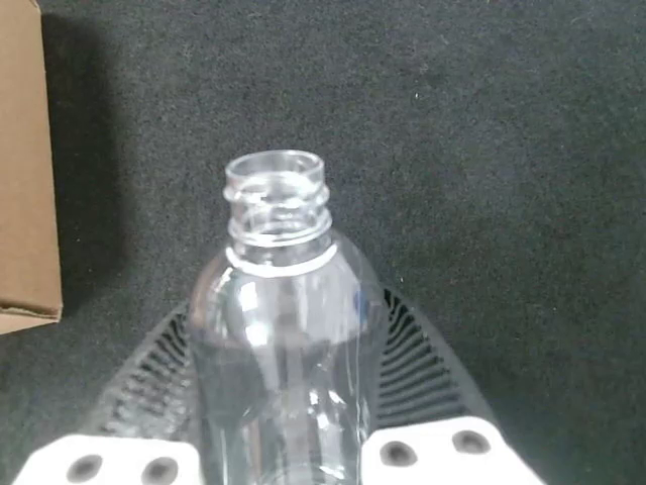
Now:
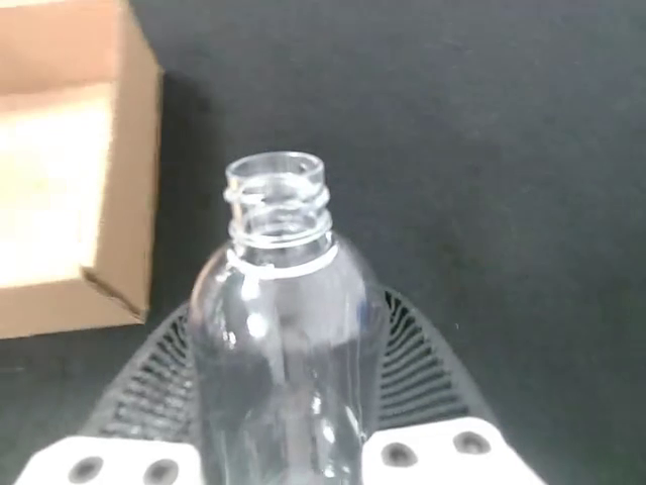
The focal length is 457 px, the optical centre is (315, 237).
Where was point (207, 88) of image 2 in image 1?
[102, 24]
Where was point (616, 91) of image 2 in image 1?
out of view
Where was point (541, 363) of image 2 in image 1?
[498, 313]
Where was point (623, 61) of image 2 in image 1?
out of view
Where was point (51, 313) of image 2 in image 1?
out of view
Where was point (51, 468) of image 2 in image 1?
on the gripper
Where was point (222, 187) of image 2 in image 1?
[135, 148]
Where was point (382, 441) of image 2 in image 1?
on the gripper
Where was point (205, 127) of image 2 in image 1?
[105, 75]
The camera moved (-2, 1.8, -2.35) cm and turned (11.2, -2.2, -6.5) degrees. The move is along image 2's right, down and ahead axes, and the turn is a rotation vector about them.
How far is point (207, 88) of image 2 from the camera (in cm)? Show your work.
Match in image 1: (102, 24)
Lens distortion: small
Without the rotation = (102, 24) rotated by (-11.2, 2.2, 6.5) degrees = (155, 108)
Disparity in x = 155 - 207 = -52 px
Pixels from centre = 155 - 315 = -160 px
Depth = (focal length · move right - pixels from centre · move ahead) / disparity = (457 · (-2) - (-160) · (-2.35)) / (-52) = (-914 - 376) / (-52) = -1290 / (-52) = 24.8 cm
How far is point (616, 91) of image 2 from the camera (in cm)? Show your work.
Match in image 1: out of view, so can't triangulate
Depth ≈ 22.7 cm
